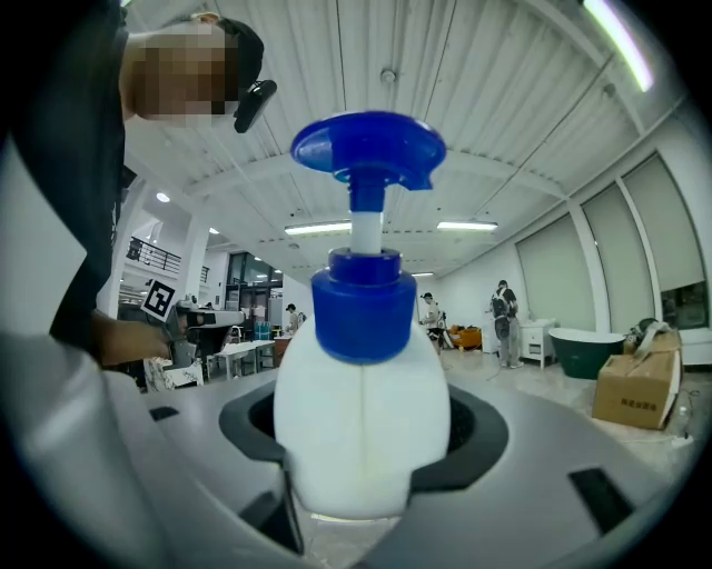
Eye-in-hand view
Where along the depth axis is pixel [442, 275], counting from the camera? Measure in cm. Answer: 644.9 cm
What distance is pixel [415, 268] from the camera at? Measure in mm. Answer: 5690 mm
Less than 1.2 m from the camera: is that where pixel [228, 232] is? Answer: No
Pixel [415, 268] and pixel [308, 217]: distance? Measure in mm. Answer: 4188 mm
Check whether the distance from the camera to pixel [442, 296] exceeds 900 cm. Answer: No
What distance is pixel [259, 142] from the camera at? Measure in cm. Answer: 122.9 cm
